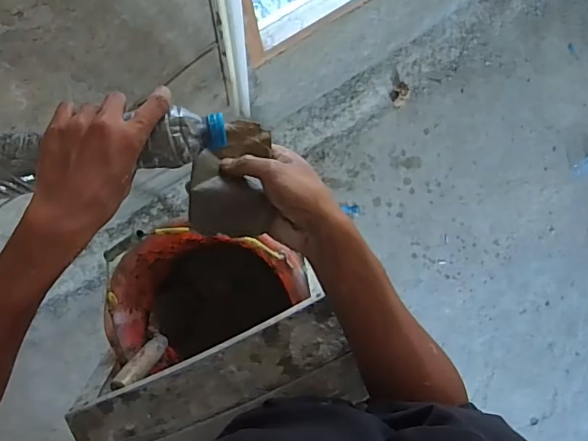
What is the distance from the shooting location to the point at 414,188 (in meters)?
2.36

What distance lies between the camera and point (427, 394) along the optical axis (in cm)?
42.8

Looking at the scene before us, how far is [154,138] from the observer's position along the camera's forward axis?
0.40 m

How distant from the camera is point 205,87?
1.35 metres

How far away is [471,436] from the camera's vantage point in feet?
0.95

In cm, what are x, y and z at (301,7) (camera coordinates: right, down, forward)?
(4.7, -62.2, 140.0)

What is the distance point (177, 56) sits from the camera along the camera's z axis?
109.3cm

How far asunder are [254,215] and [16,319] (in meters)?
0.24

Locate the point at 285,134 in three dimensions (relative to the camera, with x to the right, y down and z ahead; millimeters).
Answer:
(-35, -400, 2339)

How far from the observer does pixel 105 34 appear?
0.85 m

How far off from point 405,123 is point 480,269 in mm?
795

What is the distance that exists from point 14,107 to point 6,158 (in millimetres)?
603

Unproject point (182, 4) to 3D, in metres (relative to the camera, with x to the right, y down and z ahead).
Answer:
(-0.207, -0.429, 0.916)

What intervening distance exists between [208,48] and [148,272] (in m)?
0.65

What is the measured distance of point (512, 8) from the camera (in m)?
2.33

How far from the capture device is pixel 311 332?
0.51 metres
